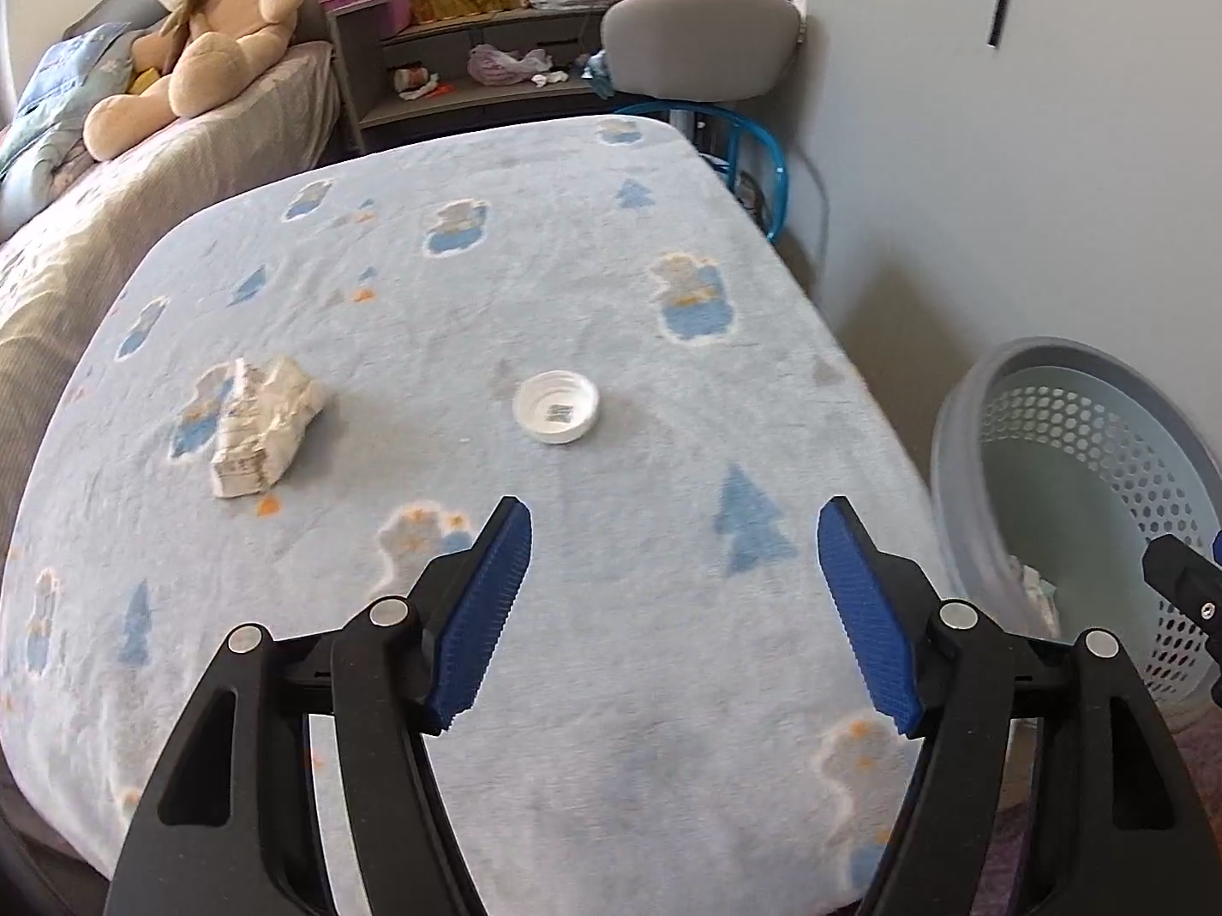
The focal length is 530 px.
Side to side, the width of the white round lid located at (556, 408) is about 0.045 m.
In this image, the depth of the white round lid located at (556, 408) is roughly 0.264 m.
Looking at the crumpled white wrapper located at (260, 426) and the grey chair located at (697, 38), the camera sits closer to the crumpled white wrapper.
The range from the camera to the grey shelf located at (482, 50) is 1.084 m.
